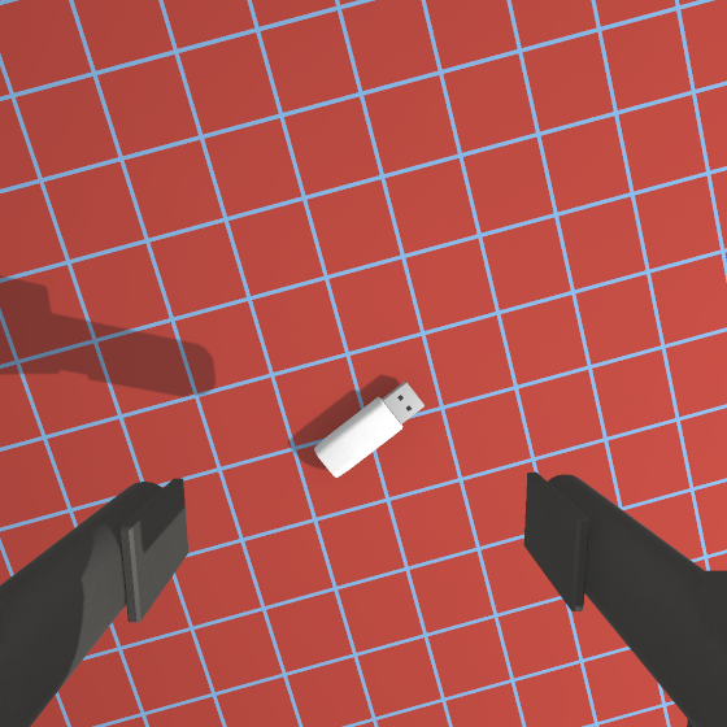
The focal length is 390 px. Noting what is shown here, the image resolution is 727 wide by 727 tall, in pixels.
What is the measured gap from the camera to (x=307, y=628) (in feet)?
0.544

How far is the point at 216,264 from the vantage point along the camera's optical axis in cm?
15.2

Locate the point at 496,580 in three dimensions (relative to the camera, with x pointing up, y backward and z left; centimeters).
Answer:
(-9.4, -16.7, -5.7)

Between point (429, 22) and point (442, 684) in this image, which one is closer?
point (429, 22)

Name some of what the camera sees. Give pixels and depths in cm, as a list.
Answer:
- USB stick [368,430]: 15.0 cm

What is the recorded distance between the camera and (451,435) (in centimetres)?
16.1

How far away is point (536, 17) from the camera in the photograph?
14.8 centimetres

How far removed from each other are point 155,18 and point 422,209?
0.399 ft

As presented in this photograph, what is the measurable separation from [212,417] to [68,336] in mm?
64

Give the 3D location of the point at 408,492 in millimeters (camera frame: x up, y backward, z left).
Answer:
(-54, -162, -19)

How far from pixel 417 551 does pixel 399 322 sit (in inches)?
3.81

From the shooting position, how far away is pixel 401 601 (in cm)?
16.6

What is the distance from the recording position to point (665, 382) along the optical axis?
161 mm

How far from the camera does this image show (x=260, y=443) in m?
0.158

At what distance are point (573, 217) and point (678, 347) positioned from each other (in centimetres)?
7.0

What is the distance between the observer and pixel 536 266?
0.156 metres
